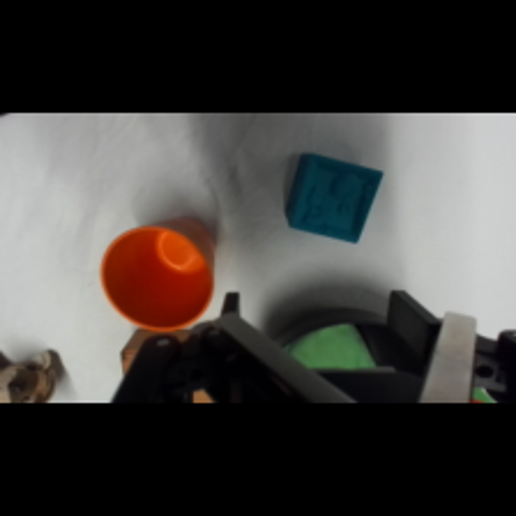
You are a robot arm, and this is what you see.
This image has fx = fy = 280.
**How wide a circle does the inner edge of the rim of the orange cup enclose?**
about 7.3 cm

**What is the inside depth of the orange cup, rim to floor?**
about 7.7 cm

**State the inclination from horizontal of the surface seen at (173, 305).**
about 82 deg

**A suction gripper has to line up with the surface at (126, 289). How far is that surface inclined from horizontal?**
about 84 deg

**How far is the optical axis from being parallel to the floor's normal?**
about 18 deg

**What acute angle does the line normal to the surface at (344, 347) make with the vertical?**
about 40 deg

